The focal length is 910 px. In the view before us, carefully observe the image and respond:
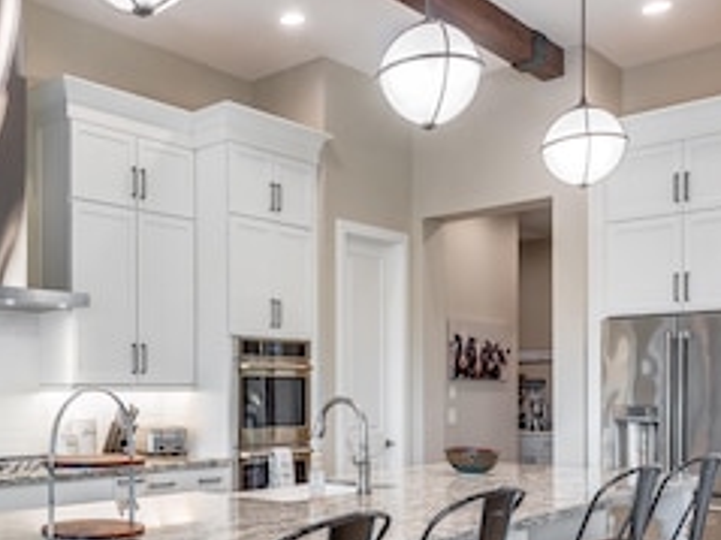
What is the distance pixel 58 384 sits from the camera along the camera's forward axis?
15.9ft

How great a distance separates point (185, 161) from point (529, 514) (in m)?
3.38

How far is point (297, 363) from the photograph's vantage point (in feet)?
19.5

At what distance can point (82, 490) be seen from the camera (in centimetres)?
429

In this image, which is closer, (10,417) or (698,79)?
(10,417)

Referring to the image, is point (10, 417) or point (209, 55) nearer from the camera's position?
point (10, 417)

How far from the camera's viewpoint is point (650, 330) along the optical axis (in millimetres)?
6145

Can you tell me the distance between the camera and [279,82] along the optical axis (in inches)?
265

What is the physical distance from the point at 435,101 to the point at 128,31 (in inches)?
122

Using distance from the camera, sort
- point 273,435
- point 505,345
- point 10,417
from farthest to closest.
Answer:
point 505,345, point 273,435, point 10,417

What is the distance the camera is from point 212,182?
5.61 metres

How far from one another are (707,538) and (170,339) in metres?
3.42

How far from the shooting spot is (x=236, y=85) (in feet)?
22.0

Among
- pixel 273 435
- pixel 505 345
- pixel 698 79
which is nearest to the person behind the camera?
pixel 273 435

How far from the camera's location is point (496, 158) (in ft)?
22.8

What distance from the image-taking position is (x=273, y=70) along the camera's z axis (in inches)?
264

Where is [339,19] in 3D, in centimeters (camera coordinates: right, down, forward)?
(-18, -150, 590)

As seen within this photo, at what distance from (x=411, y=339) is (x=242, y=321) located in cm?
185

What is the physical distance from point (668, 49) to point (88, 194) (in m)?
3.98

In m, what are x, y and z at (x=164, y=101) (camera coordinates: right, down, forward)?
(-1.32, -1.10, 6.04)

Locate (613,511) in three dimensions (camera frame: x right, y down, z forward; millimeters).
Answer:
(1166, 1163, 4493)

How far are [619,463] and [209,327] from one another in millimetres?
2702
